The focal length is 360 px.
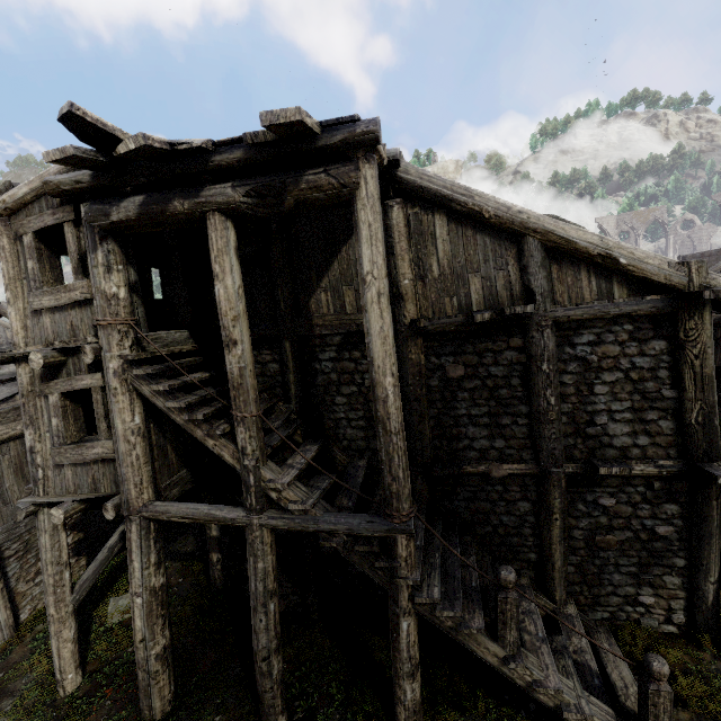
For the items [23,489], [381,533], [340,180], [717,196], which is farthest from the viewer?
[717,196]

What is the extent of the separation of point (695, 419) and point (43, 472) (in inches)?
463

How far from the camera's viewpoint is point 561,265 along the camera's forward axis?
645cm

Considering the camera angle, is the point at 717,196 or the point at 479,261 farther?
the point at 717,196

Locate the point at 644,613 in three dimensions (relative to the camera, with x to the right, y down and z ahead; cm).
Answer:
(546, 485, 692)

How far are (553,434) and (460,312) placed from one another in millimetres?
2812

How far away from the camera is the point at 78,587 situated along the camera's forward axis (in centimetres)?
752

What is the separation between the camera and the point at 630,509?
21.7 feet

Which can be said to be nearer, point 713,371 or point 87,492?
point 713,371

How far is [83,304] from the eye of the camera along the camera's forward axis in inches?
249

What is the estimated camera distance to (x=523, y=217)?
6324 millimetres

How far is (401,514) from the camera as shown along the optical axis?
17.1 ft

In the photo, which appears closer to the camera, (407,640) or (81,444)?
(407,640)

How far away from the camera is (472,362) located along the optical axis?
275 inches

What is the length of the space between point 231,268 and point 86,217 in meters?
2.59

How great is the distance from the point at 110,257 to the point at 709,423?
10269 millimetres

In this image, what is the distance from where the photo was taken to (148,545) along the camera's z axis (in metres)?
6.37

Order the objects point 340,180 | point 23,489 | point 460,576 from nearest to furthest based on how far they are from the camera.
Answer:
point 340,180 → point 460,576 → point 23,489

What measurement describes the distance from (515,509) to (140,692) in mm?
7776

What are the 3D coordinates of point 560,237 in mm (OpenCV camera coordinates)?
(3465, -2137, 6246)

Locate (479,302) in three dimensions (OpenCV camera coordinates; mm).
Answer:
(2247, -1097, 6816)

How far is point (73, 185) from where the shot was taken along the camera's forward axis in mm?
5520

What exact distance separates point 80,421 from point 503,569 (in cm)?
785
